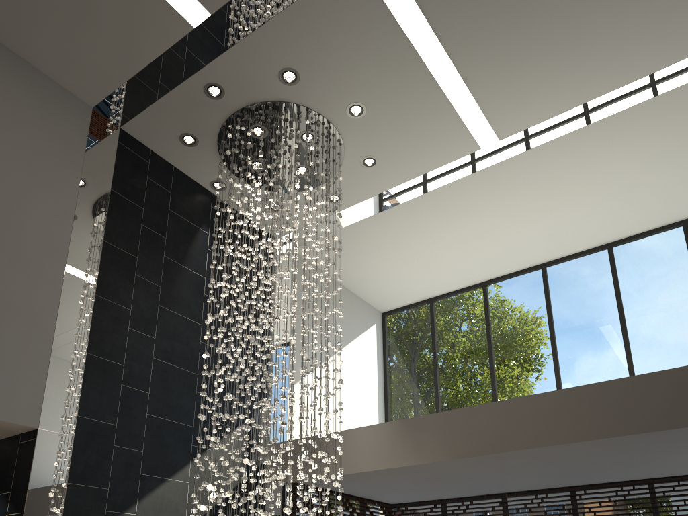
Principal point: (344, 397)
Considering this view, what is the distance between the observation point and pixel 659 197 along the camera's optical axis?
6.75m

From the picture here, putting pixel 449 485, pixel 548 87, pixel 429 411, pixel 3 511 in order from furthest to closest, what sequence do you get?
pixel 429 411 > pixel 449 485 > pixel 548 87 > pixel 3 511

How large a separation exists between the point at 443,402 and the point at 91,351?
506cm

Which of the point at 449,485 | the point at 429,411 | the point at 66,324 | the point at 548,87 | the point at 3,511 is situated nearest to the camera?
the point at 3,511

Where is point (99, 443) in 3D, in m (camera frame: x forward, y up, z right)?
(4.88, -0.39, -2.06)

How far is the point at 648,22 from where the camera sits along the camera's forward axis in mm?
4675

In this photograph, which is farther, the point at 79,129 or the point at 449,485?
the point at 449,485

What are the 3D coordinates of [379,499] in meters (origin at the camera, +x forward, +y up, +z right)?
(8.03, -1.42, 0.49)

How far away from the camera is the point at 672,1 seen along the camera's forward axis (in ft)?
14.8

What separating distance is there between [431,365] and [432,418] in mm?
3023

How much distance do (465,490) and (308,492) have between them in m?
2.01

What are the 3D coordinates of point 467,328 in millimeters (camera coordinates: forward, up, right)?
(8560, 1009, 1832)

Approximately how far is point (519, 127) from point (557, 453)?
3.21 m

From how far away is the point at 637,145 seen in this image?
597cm

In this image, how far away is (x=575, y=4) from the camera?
4525 millimetres

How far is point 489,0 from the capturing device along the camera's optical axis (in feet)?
14.7

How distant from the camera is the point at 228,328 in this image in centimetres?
644

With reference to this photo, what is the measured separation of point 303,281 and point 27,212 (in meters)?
2.31

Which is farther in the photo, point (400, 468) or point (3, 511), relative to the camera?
point (400, 468)

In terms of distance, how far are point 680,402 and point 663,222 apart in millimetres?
3668

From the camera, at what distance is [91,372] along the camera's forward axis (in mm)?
4940

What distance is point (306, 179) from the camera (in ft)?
17.7
